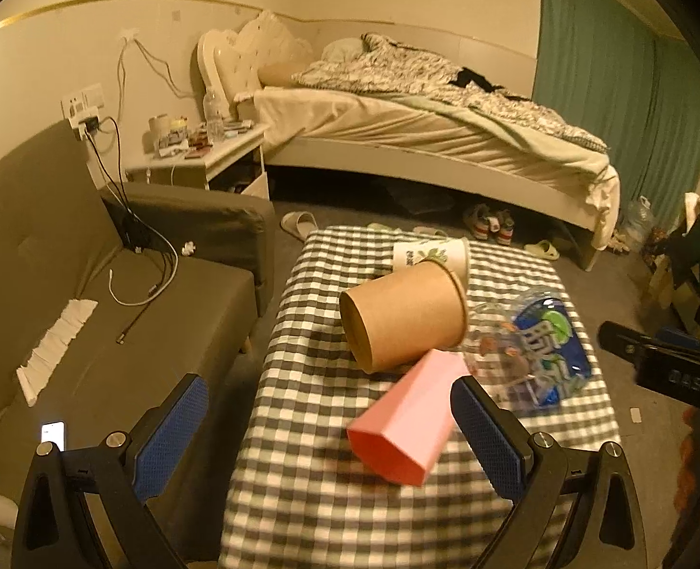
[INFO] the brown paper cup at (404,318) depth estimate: 220 millimeters
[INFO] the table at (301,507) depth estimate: 167 millimeters
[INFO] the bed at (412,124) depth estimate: 1086 millimeters
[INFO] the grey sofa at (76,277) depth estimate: 531 millimeters
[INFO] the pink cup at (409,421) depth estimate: 167 millimeters
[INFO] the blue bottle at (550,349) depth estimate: 218 millimeters
